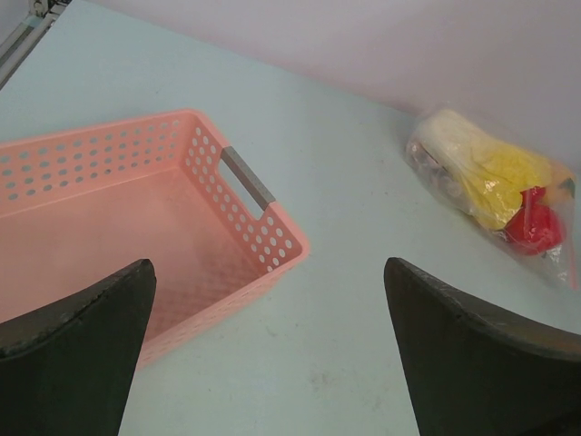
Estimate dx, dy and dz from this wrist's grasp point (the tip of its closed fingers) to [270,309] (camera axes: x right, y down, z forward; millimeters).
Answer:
(-13, 77, 256)

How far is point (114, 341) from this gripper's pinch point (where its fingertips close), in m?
0.061

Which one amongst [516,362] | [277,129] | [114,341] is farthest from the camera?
[277,129]

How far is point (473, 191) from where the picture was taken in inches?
23.80

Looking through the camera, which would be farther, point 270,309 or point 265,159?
point 265,159

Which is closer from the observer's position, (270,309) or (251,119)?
(270,309)

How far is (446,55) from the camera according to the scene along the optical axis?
69.8 centimetres

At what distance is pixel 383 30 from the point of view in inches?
25.94

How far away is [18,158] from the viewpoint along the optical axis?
31.3cm

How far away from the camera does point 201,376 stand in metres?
0.340

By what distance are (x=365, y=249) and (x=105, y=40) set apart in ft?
1.565

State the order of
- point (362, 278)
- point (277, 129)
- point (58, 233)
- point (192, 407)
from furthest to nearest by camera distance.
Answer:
point (277, 129) > point (362, 278) > point (58, 233) > point (192, 407)

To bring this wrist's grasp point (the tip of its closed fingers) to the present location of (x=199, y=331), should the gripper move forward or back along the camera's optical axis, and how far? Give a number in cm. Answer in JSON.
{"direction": "forward", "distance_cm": 20.7}

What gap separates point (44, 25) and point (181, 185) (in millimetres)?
343

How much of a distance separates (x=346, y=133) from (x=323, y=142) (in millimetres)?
60

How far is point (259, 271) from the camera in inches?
16.39

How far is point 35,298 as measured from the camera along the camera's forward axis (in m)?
0.320

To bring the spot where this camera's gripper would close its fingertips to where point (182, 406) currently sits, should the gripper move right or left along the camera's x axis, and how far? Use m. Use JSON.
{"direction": "left", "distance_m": 0.082}

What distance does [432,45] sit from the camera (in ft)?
2.242

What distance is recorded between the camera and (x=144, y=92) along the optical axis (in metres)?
0.525

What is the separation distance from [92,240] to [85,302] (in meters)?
0.308

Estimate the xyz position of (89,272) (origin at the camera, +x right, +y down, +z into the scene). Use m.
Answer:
(-0.186, 0.051, 0.351)

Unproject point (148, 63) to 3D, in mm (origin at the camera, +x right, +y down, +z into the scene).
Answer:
(-209, -228, 564)

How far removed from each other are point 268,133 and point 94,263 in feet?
1.017

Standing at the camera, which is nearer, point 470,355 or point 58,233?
point 470,355

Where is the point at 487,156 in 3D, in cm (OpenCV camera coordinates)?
(29.4, -9.2, 59.4)

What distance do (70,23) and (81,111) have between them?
18.8 cm
